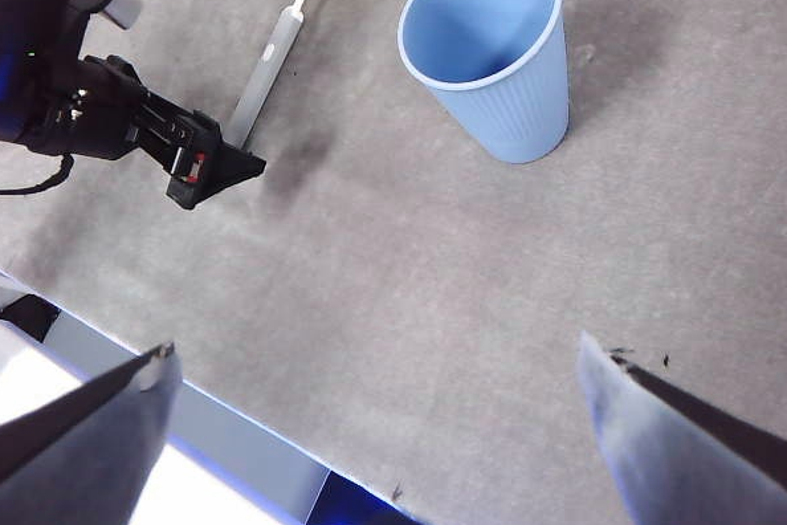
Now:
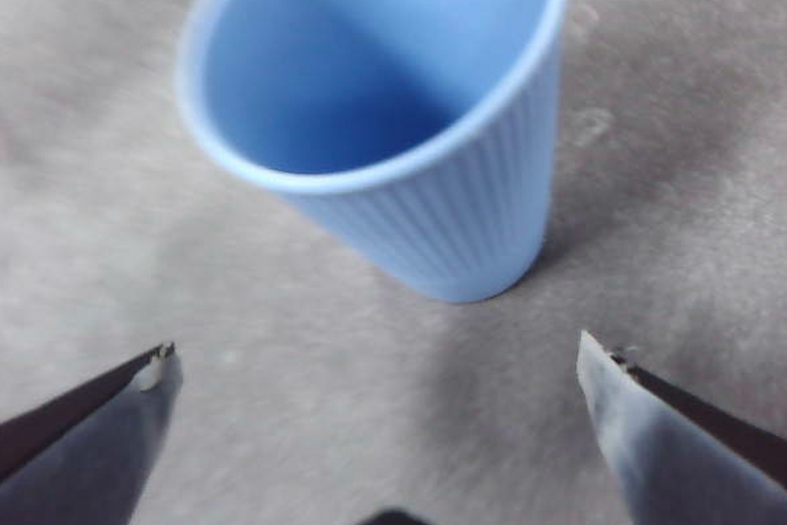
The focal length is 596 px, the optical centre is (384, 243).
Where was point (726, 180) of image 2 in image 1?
[660, 71]
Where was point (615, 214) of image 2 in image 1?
[604, 99]
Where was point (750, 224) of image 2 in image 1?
[674, 90]
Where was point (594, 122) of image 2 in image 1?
[585, 52]
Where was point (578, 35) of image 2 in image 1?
[569, 5]
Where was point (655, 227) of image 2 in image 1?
[626, 101]
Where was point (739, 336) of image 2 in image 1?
[674, 144]
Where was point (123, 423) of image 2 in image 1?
on the gripper
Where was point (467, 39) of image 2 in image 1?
[514, 20]
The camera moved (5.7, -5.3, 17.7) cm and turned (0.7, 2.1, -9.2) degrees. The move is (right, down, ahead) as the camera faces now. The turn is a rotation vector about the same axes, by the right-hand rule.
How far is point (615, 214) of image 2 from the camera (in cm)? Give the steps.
Match in image 1: (604, 99)
Lens distortion: small
With the camera's turn undone = (604, 99) rotated by (-0.7, -2.1, 9.2) degrees = (598, 143)
Disparity in y = 143 - 214 = -71 px
Pixels from centre = 143 - 243 = -100 px
Depth = (focal length * move down - pixels from centre * move ahead) / disparity = (596 * (-5.3) - (-100) * 17.7) / (-71) = (-3158.8 - (-1770)) / (-71) = -1388.8 / (-71) = 19.6 cm
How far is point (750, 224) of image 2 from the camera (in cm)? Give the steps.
Match in image 1: (674, 90)
Lens distortion: small
With the camera's turn undone = (674, 90) rotated by (-0.7, -2.1, 9.2) degrees = (666, 146)
Disparity in x = 666 - 750 = -84 px
Pixels from centre = 666 - 384 = 282 px
Depth = (focal length * move right - pixels from centre * move ahead) / disparity = (596 * 5.7 - 282 * 17.7) / (-84) = (3397.2 - 4991.4) / (-84) = -1594.2 / (-84) = 19.0 cm
